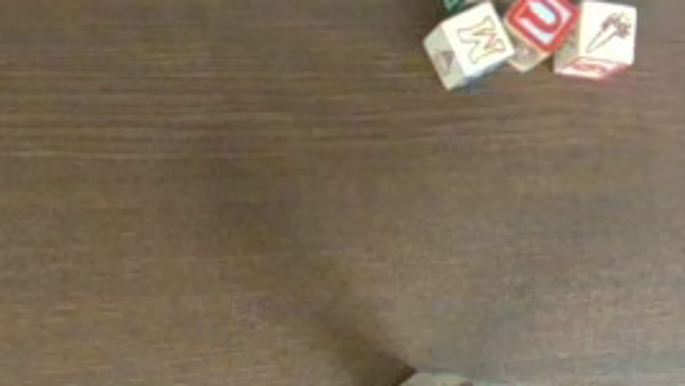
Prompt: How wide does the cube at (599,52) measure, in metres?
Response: About 0.033 metres, judging by the image.

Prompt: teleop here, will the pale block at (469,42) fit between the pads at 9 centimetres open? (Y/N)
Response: Y

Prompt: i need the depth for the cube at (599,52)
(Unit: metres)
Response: Maybe 0.426 metres.

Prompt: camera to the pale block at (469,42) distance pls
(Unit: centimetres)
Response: 42.0 centimetres or so.

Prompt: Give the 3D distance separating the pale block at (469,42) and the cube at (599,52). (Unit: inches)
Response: ~2.7 inches

